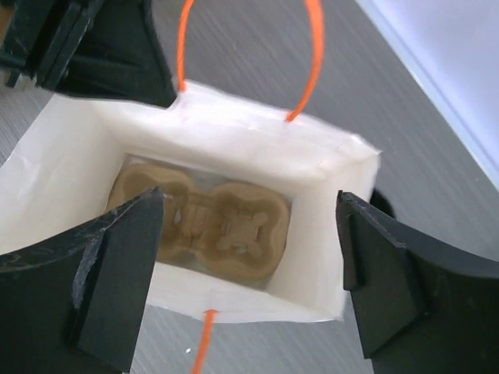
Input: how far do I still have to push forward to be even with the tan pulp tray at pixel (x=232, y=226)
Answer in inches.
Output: approx. 5 inches
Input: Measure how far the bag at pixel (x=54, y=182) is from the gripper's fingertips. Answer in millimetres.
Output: approx. 160 millimetres
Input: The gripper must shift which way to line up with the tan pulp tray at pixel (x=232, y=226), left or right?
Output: left
